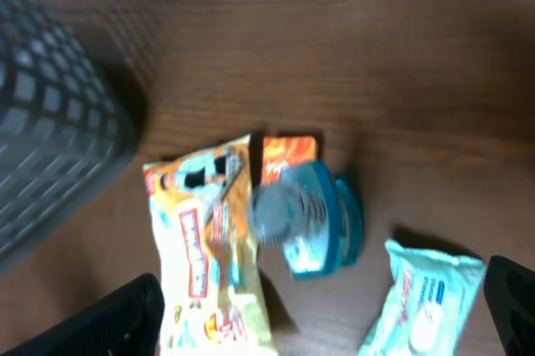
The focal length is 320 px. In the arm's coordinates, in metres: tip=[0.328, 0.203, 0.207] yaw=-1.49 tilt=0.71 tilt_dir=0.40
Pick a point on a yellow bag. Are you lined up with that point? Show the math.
Yellow bag: at (215, 324)
Where the gripper would land, going straight down: (373, 268)
Error right in the picture: about -0.130 m
Error up in the picture: about -0.048 m
Picture right, in the arm's axes = (cos(yaw), sin(yaw)) = (cos(-1.49), sin(-1.49)) = (0.081, -0.997)
Picture up, in the arm's axes = (-sin(yaw), cos(yaw)) = (0.997, 0.081)
Move = error right * picture right + error up * picture up = -0.130 * (0.081, -0.997) + (-0.048) * (0.997, 0.081) = (-0.058, 0.126) m
New position = tip + move = (0.328, 0.203) + (-0.058, 0.126) = (0.270, 0.329) m
Length of the move = sqrt((-0.058)^2 + 0.126^2) = 0.139 m
Lined up (within 0.02 m)? 0.139 >= 0.02, so no
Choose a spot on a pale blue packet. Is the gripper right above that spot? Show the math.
Pale blue packet: at (418, 326)
Where the gripper would land, going straight down: (373, 268)
Error right in the picture: about 0.036 m
Error up in the picture: about -0.043 m
Picture right, in the arm's axes = (cos(yaw), sin(yaw)) = (cos(-1.49), sin(-1.49)) = (0.081, -0.997)
Picture up, in the arm's axes = (-sin(yaw), cos(yaw)) = (0.997, 0.081)
Move = error right * picture right + error up * picture up = 0.036 * (0.081, -0.997) + (-0.043) * (0.997, 0.081) = (-0.040, -0.039) m
New position = tip + move = (0.328, 0.203) + (-0.040, -0.039) = (0.288, 0.164) m
Length of the move = sqrt((-0.040)^2 + (-0.039)^2) = 0.056 m
Lined up (within 0.02 m)? 0.056 >= 0.02, so no
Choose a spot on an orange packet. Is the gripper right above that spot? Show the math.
Orange packet: at (288, 151)
Where the gripper would land, going straight down: (373, 268)
Error right in the picture: about -0.074 m
Error up in the picture: about 0.106 m
Picture right, in the arm's axes = (cos(yaw), sin(yaw)) = (cos(-1.49), sin(-1.49)) = (0.081, -0.997)
Picture up, in the arm's axes = (-sin(yaw), cos(yaw)) = (0.997, 0.081)
Move = error right * picture right + error up * picture up = -0.074 * (0.081, -0.997) + 0.106 * (0.997, 0.081) = (0.100, 0.082) m
New position = tip + move = (0.328, 0.203) + (0.100, 0.082) = (0.428, 0.285) m
Length of the move = sqrt(0.100^2 + 0.082^2) = 0.129 m
Lined up (within 0.02 m)? 0.129 >= 0.02, so no
